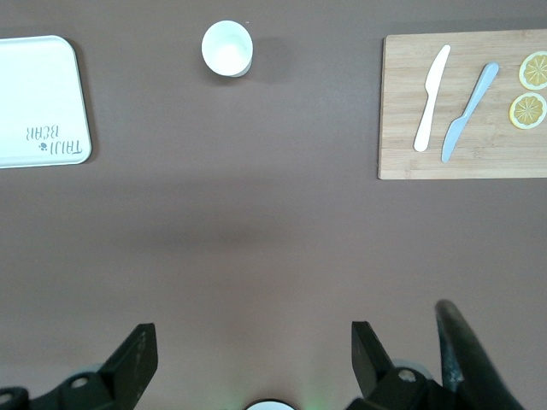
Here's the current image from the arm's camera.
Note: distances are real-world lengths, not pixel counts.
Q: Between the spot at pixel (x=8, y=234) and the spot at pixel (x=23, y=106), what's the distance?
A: 0.260 metres
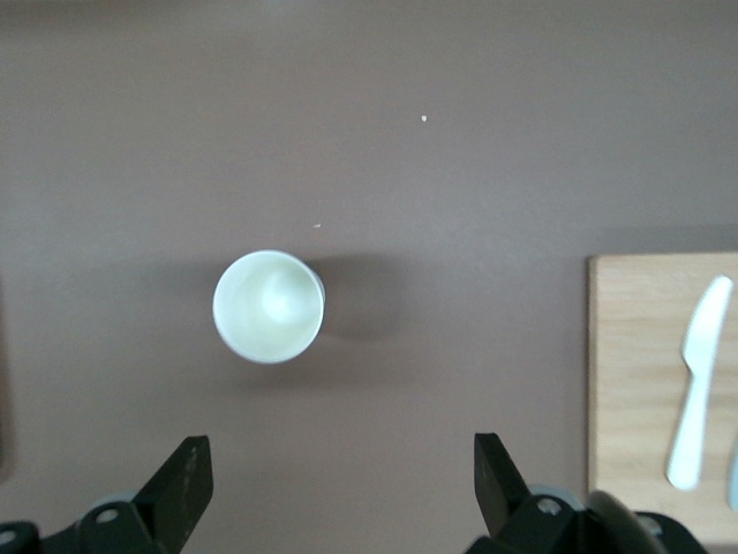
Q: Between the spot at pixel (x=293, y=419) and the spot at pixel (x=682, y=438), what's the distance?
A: 0.322 metres
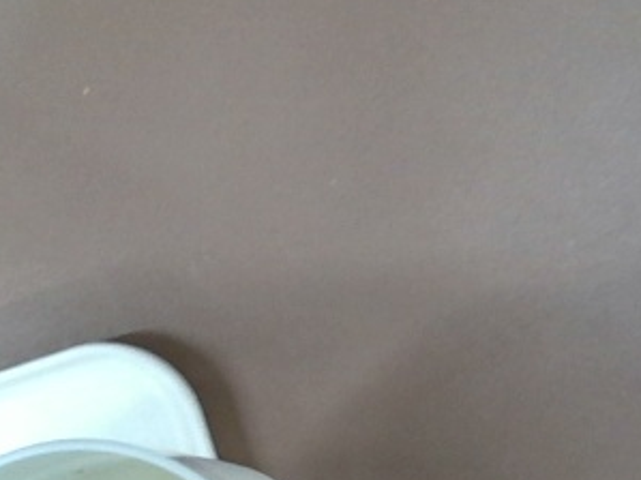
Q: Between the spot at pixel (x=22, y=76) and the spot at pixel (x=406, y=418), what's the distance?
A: 0.172 metres
